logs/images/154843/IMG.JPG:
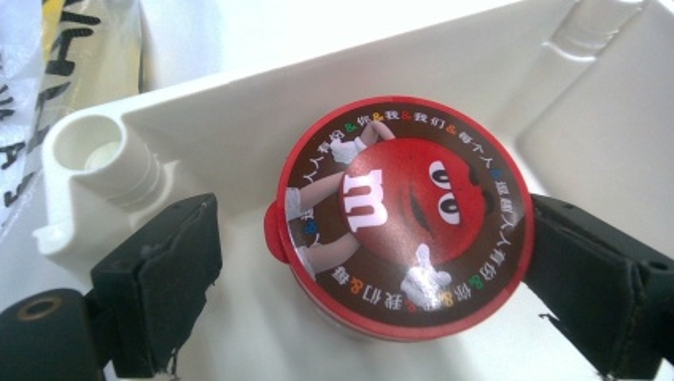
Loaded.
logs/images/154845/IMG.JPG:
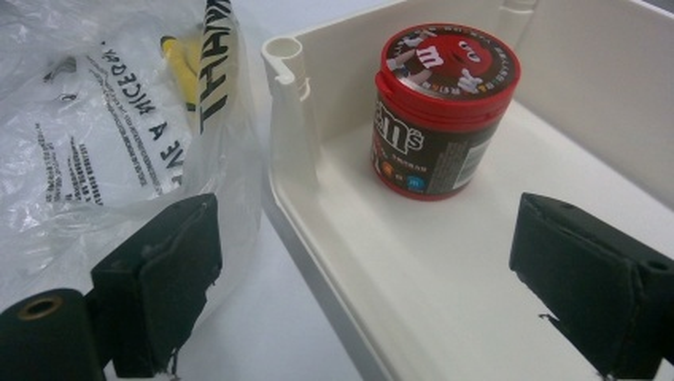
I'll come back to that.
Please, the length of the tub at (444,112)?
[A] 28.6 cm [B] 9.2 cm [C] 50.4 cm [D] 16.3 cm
B

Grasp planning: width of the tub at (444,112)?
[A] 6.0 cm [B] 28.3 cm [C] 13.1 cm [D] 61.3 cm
A

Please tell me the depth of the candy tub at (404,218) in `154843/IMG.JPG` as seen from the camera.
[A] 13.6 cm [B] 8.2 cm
B

